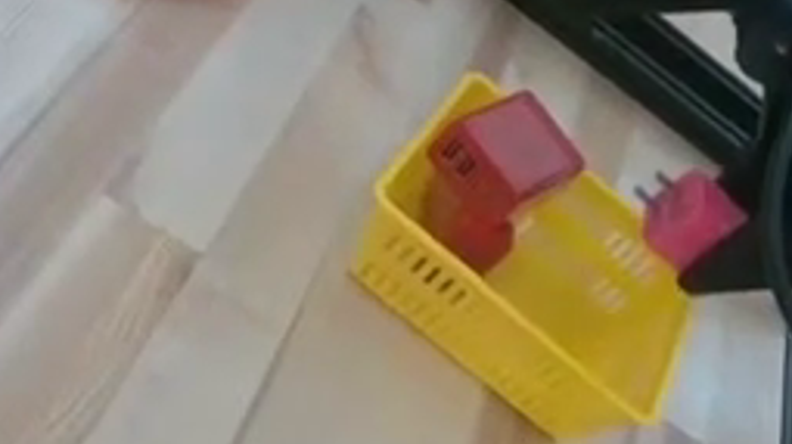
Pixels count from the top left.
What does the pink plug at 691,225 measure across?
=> 4.2 cm
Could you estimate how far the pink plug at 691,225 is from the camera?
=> 43.5 cm
